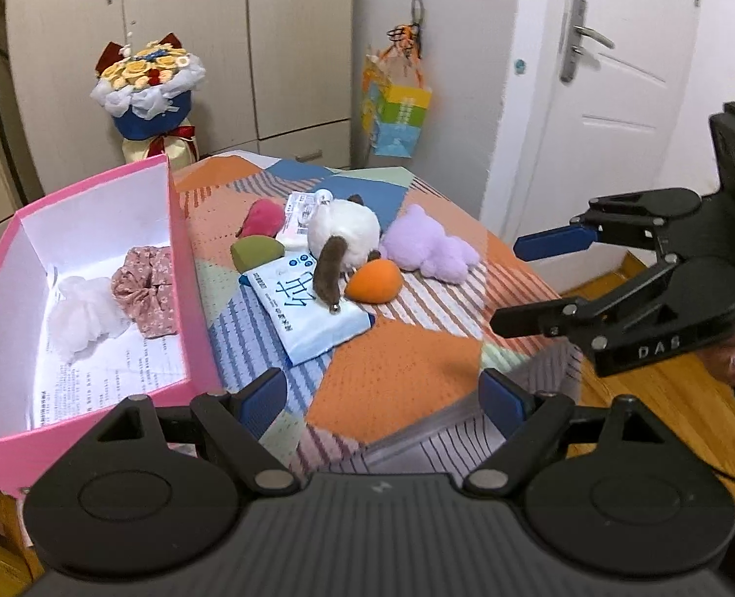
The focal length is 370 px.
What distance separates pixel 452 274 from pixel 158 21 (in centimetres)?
97.4

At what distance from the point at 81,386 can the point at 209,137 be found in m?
0.92

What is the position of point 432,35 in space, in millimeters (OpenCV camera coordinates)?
(151, -630, 704)

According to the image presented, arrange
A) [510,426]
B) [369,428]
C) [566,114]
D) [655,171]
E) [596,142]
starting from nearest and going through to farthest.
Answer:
[510,426] → [369,428] → [566,114] → [596,142] → [655,171]

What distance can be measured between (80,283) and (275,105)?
3.041 feet

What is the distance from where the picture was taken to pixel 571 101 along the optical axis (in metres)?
0.68

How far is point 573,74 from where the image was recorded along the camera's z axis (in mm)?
609

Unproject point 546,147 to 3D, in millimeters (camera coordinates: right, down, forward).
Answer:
(425, -358, 744)

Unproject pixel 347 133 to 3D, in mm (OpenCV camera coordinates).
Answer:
(-73, -585, 1210)

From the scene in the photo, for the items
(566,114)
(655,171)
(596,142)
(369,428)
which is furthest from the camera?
(655,171)

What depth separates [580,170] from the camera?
847 millimetres

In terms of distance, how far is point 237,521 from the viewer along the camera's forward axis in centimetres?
4.8

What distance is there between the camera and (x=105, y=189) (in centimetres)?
30.0

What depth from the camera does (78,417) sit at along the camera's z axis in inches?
5.02

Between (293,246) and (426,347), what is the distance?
0.17 meters

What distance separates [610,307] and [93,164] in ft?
3.72

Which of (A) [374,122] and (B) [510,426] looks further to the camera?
(A) [374,122]

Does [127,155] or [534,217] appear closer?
[127,155]

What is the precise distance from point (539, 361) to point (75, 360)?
0.43 meters

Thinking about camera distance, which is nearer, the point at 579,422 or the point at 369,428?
the point at 579,422

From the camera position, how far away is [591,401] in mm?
985

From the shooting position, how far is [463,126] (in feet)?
2.45

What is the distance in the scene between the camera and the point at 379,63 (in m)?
0.79
